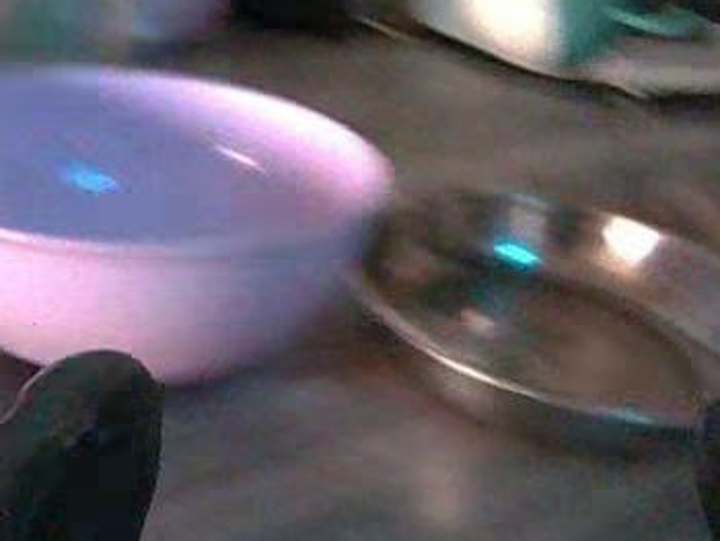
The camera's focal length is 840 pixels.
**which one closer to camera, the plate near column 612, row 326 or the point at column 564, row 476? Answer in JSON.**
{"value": "point at column 564, row 476"}

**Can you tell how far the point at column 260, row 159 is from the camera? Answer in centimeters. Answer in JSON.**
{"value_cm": 29.9}

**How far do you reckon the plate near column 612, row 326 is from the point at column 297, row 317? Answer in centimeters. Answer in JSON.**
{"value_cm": 12.6}

